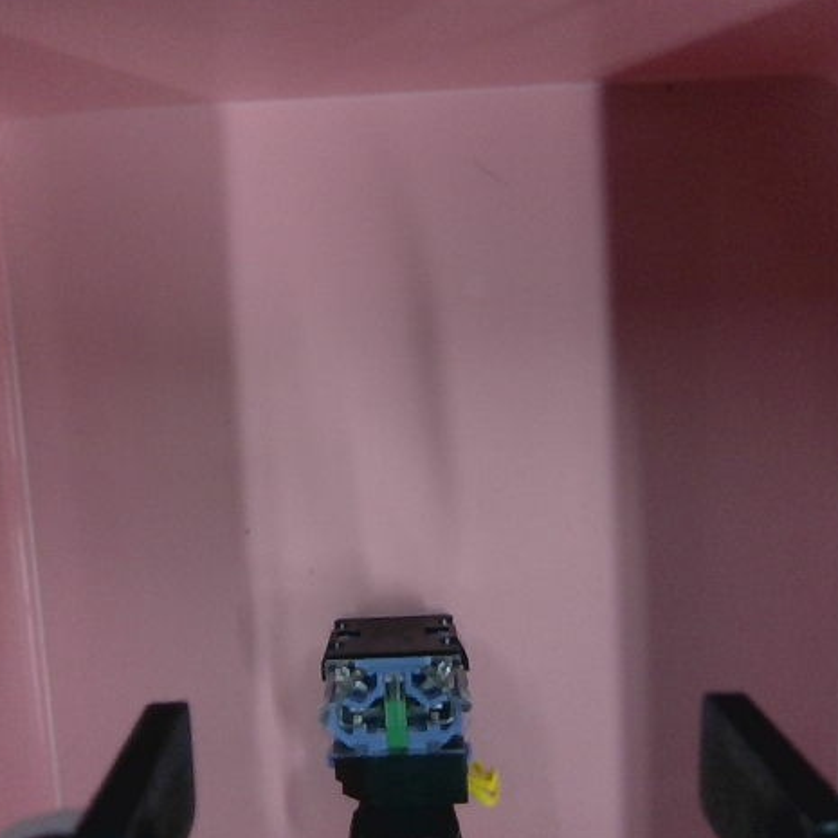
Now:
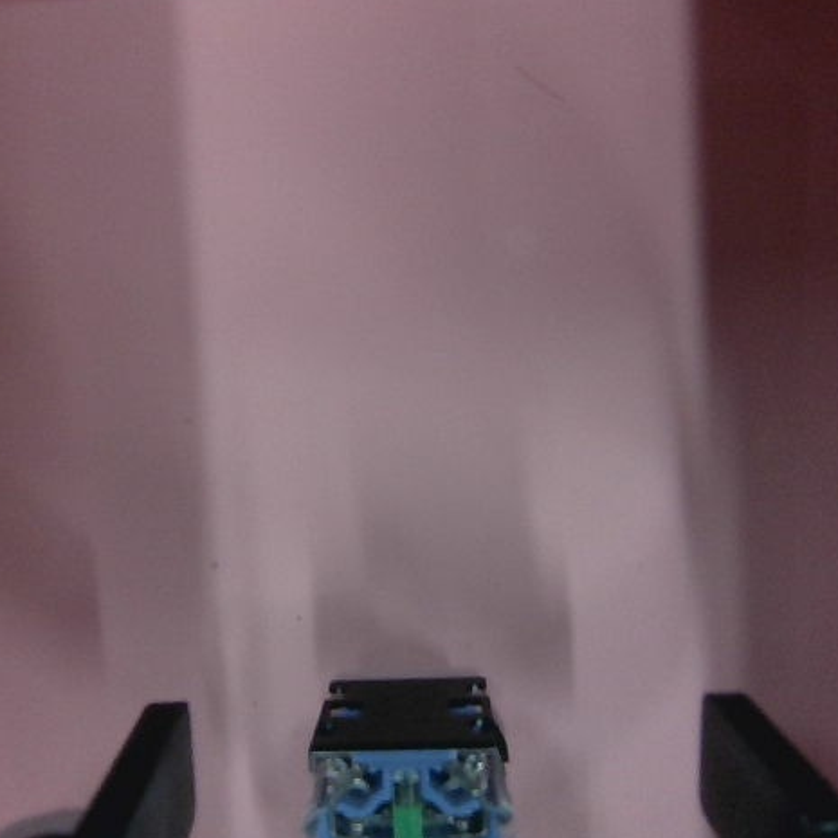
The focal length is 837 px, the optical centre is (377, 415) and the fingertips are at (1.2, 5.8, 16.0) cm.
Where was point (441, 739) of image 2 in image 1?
[420, 649]
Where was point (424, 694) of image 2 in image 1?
[406, 624]
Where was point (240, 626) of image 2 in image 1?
[266, 577]
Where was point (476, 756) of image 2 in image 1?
[445, 662]
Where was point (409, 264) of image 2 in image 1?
[392, 304]
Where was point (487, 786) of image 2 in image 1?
[453, 685]
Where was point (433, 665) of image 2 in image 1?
[413, 607]
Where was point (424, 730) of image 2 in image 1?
[407, 645]
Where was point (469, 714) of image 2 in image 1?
[440, 636]
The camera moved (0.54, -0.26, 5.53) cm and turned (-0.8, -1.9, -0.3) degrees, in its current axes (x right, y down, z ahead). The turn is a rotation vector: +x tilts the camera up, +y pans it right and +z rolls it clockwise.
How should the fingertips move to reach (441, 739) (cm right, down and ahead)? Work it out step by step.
In image 1: (420, 649)
Lens distortion: small
With the camera's turn undone = (420, 649) rotated by (0.8, 1.9, 0.3) degrees = (446, 637)
Shift in y = 637 - 739 = -102 px
Pixels from centre = 637 - 415 = 222 px
Depth = (focal length · move down - pixels from centre · move ahead) / shift = (837 · (-0.26) - 222 · 5.53) / (-102) = (-217.62 - 1227.66) / (-102) = -1445.28 / (-102) = 14.2 cm
Right of the camera = (x - centre x) · depth / focal length = (441 - 377) · 14.2 / 837 = 1.1 cm
Down from the camera = (y - centre y) · depth / focal length = (739 - 415) · 14.2 / 837 = 5.5 cm
Offset = (right, down, depth) - fingertips = (1.1, 5.5, 14.2) - (1.2, 5.8, 16.0) = (-0.1, -0.3, -1.8) cm
Between the fingers? yes
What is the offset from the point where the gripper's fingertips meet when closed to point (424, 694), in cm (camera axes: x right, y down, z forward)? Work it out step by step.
In image 1: (406, 624)
Lens distortion: small
With the camera's turn undone = (406, 624) rotated by (0.8, 1.9, 0.3) degrees = (433, 612)
Shift in y = 612 - 694 = -82 px
Pixels from centre = 612 - 415 = 197 px
Depth = (focal length · move down - pixels from centre · move ahead) / shift = (837 · (-0.26) - 197 · 5.53) / (-82) = (-217.62 - 1089.41) / (-82) = -1307.03 / (-82) = 15.9 cm
Right of the camera = (x - centre x) · depth / focal length = (424 - 377) · 15.9 / 837 = 0.9 cm
Down from the camera = (y - centre y) · depth / focal length = (694 - 415) · 15.9 / 837 = 5.3 cm
Offset = (right, down, depth) - fingertips = (0.9, 5.3, 15.9) - (1.2, 5.8, 16.0) = (-0.3, -0.5, -0.1) cm
Between the fingers? yes
